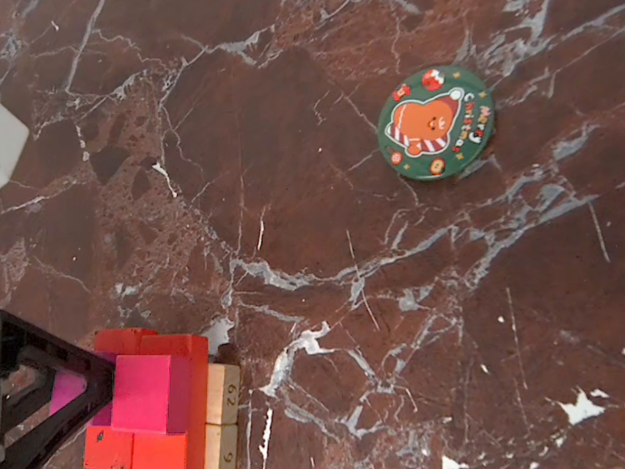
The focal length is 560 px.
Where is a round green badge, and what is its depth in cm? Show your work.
Position in the image: (436, 119)
Edges: (379, 142), (492, 104)
Apparent span = √((492 − 379)² + (142 − 104)²) = 119 px
Actual span ≈ 4.8 cm
Distance from the camera = focal length × actual span ÷ apparent span = 560 × 4.8 ÷ 119 = 22.6 cm
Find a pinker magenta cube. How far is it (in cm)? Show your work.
Position in the image: (153, 376)
Edges: (114, 391), (189, 397)
Apparent span = √((189 − 114)² + (397 − 391)²) = 75 px
Actual span ≈ 3.3 cm
Distance from the camera = focal length × actual span ÷ apparent span = 560 × 3.3 ÷ 75 = 24.6 cm
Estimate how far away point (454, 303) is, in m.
0.227
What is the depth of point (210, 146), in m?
0.311
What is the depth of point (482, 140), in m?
0.229
